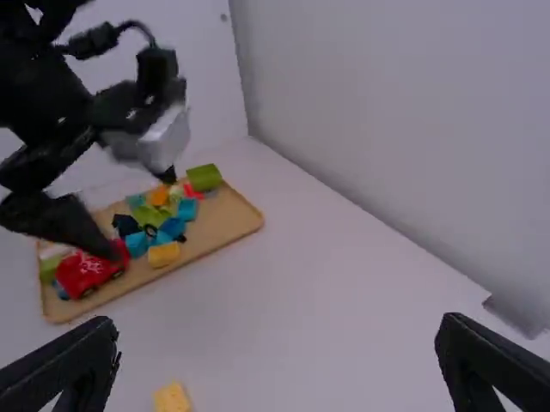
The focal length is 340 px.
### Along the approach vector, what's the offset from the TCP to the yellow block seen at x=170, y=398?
175 mm

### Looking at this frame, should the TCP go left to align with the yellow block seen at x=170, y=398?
yes

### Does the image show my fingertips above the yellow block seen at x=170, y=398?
yes

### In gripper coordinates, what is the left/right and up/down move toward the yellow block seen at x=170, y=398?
left 120 mm, then down 283 mm

